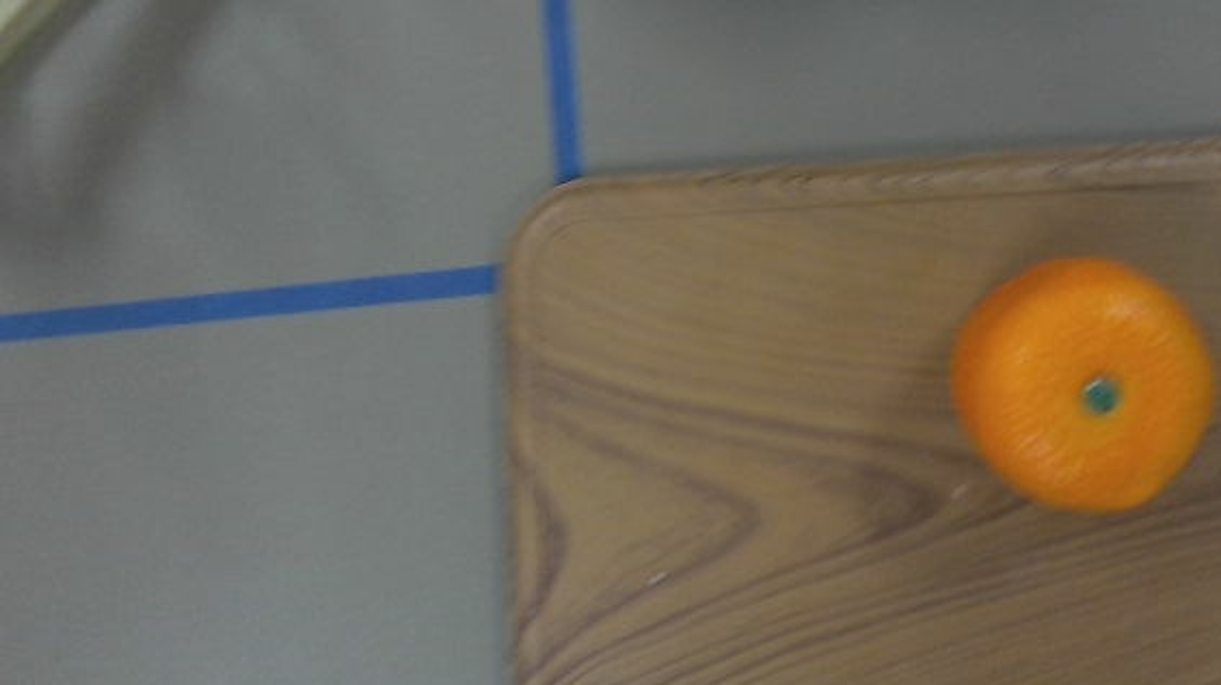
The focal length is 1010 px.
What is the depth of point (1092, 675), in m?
0.32
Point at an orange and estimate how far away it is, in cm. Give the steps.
Position in the image: (1083, 370)
Edge pixels: (996, 471), (1172, 295)
Span in pixels = √((1172 - 996)² + (471 - 295)²) = 249 px
Real span ≈ 7.2 cm
Distance from the camera = focal length · real span / span in pixels = 1010 · 7.2 / 249 = 29.2 cm
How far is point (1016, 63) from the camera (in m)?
0.34
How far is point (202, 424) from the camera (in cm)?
36.0
